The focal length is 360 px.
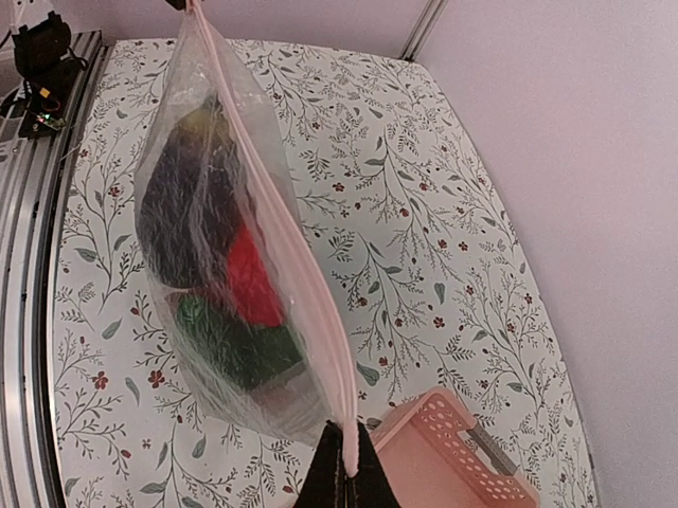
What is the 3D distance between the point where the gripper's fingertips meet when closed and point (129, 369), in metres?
0.322

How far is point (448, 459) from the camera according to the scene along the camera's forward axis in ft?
1.210

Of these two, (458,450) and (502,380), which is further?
(502,380)

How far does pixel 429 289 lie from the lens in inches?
18.95

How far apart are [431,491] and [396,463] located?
60mm

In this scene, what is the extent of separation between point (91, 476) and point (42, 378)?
11.8 centimetres

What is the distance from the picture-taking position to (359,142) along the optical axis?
0.577 metres

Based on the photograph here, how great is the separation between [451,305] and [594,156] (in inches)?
12.73

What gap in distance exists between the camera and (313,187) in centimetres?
50.1

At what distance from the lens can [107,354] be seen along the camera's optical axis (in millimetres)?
315

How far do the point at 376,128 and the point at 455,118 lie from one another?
0.729 ft

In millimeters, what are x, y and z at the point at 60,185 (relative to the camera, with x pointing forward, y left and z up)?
(380, 377, 89)

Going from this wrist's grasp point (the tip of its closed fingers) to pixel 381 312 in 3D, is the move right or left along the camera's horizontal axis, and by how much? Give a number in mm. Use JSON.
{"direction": "right", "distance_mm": 50}

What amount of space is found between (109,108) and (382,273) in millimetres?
489

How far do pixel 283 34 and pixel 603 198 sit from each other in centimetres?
70.9

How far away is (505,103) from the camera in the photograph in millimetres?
592

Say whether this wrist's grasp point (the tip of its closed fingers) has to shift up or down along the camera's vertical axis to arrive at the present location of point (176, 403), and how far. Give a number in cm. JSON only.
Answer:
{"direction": "down", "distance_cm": 10.2}

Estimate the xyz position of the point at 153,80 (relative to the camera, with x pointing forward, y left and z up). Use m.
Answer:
(0.508, 0.318, 0.289)

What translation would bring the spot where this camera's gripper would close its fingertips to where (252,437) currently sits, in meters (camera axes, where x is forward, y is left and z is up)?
(0.234, 0.091, -0.137)

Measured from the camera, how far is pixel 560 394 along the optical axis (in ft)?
1.539

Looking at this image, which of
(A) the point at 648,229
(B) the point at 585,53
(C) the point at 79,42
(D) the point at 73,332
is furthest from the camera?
(C) the point at 79,42

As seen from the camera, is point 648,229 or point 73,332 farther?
point 648,229

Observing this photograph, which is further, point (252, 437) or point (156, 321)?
point (156, 321)

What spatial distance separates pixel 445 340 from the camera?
1.482ft

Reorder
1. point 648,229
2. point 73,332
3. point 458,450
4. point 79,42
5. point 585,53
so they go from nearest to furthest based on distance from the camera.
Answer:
point 73,332 → point 458,450 → point 648,229 → point 585,53 → point 79,42

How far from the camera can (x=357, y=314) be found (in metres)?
0.431

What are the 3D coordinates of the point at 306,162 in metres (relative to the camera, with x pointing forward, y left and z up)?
(0.520, 0.050, 0.132)
